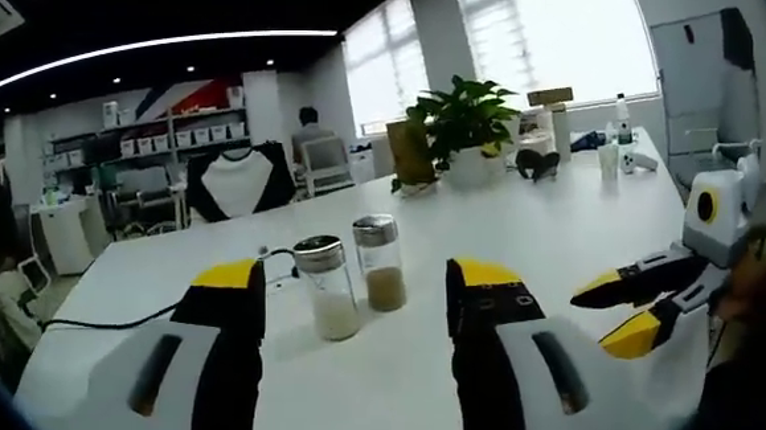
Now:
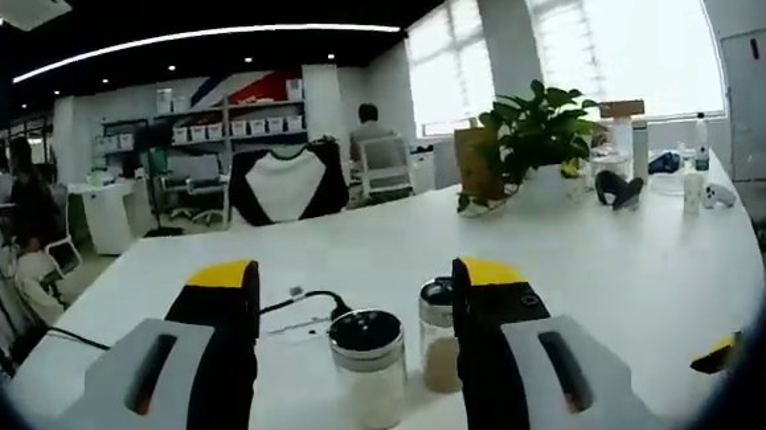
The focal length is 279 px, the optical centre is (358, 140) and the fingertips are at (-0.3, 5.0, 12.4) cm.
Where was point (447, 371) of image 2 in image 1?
[388, 294]
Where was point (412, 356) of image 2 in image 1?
[356, 287]
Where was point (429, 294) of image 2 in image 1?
[360, 223]
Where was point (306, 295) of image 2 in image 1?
[271, 254]
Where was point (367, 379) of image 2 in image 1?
[321, 297]
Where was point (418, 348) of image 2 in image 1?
[361, 281]
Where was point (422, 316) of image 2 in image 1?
[356, 240]
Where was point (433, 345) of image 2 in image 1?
[371, 275]
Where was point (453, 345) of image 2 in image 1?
[390, 273]
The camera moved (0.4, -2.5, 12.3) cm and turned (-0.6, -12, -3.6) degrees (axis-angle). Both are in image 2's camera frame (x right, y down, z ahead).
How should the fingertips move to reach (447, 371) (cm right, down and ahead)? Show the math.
Same point in image 1: (388, 294)
Lens distortion: too large to triangulate
Depth ≈ 17.6 cm
Right of the camera ≈ 8.1 cm
Down from the camera ≈ 20.8 cm
From the fingertips = (right, down, depth) − fingertips = (8.1, 20.8, 17.6) − (-0.3, 5.0, 12.4) = (8.4, 15.8, 5.2) cm
Would closing now pinch that exact spot? no
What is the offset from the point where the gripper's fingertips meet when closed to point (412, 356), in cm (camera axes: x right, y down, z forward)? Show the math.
Same point in image 1: (356, 287)
Lens distortion: too large to triangulate
Depth ≈ 24.4 cm
Right of the camera ≈ 6.2 cm
Down from the camera ≈ 24.8 cm
From the fingertips = (right, down, depth) − fingertips = (6.2, 24.8, 24.4) − (-0.3, 5.0, 12.4) = (6.5, 19.8, 12.0) cm
Would closing now pinch that exact spot? no
